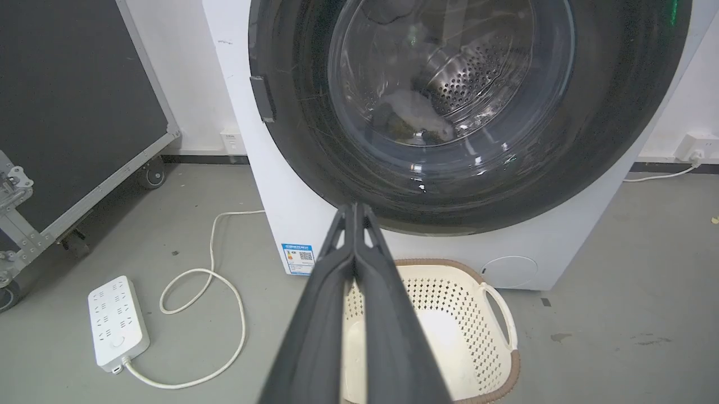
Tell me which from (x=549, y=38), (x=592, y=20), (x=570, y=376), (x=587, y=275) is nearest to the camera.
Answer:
(x=592, y=20)

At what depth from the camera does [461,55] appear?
378mm

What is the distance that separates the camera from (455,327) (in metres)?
0.564

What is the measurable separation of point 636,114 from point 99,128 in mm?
1200

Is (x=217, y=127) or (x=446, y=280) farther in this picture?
(x=217, y=127)

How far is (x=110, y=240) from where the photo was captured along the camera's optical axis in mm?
864

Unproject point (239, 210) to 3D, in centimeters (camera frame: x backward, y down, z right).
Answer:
(-93.6, 5.0, -40.4)

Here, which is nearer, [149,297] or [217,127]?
[149,297]

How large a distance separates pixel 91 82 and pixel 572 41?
111.9 cm

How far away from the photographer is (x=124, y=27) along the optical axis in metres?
0.835

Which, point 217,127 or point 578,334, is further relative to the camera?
point 217,127

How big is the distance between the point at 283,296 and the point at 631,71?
725 mm

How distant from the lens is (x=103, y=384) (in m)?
0.527

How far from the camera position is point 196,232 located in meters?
0.866

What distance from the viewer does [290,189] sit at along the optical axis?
0.504m

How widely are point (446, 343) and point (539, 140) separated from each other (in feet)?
1.372

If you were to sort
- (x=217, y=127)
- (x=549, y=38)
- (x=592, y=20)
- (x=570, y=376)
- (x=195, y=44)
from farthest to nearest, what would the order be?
(x=217, y=127), (x=195, y=44), (x=570, y=376), (x=549, y=38), (x=592, y=20)

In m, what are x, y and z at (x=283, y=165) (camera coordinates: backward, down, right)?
(-0.471, -0.052, -0.126)

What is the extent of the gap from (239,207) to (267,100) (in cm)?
66.6

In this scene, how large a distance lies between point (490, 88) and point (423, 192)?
0.597ft

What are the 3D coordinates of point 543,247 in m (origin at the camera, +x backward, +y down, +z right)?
(-0.520, 0.100, 0.358)

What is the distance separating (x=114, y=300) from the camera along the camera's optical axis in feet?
2.134

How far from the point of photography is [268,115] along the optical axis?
37.9 cm
